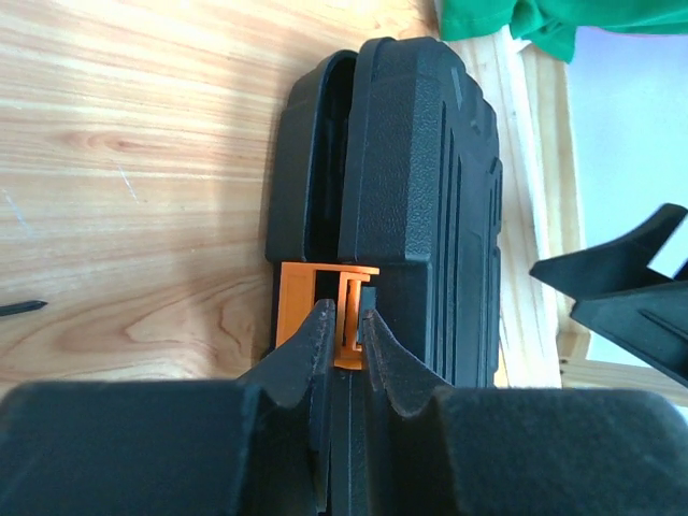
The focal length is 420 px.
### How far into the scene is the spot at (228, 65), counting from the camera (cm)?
I'd estimate 18.6 centimeters.

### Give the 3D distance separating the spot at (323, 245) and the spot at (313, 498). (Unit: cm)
Close to 11.2 centimeters.

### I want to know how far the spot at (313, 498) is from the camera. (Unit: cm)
It's 8.4 centimeters away.

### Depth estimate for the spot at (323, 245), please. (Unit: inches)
It's 7.1 inches away.

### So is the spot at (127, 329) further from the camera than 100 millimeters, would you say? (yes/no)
Yes.

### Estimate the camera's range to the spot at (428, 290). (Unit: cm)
Close to 16.3 centimeters.

